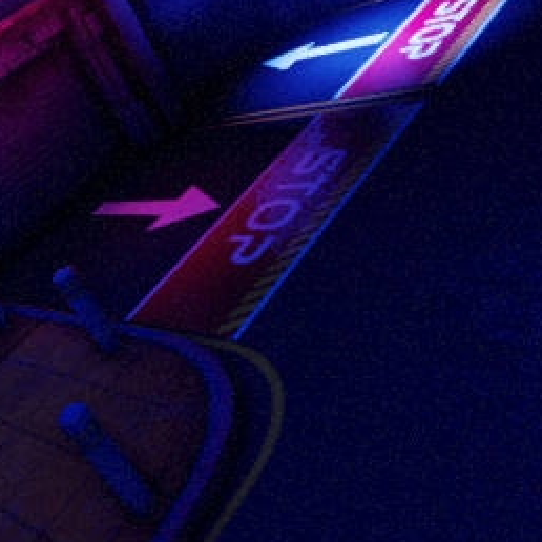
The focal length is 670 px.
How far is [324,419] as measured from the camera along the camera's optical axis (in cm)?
538

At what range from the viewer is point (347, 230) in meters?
7.44

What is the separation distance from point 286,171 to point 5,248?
203 inches

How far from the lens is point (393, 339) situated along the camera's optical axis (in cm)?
578

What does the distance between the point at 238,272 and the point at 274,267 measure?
473mm

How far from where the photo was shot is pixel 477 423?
189 inches

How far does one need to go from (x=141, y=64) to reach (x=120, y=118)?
114 cm

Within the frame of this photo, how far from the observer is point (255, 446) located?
5437 millimetres

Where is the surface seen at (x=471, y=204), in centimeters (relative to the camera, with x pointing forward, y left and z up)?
(687, -198, 68)

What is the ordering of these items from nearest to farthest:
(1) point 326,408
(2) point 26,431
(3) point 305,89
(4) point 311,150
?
(1) point 326,408
(2) point 26,431
(4) point 311,150
(3) point 305,89

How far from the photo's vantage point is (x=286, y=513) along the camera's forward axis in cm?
481

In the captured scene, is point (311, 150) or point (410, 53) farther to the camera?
point (410, 53)

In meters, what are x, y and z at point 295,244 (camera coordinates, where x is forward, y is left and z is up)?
(7.65, -0.25, 0.32)

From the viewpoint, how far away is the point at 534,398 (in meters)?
4.78

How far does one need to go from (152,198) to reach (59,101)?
2922 mm

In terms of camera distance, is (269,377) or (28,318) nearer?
(269,377)

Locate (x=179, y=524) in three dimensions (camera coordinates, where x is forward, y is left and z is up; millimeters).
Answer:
(4853, 670, -1797)

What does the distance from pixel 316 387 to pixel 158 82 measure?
8.32 m

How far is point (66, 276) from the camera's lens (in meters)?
6.41

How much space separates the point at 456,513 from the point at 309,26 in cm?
1252

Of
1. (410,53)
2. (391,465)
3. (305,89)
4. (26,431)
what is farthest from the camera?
(305,89)

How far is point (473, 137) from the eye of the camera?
7917 millimetres

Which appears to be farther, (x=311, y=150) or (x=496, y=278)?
(x=311, y=150)
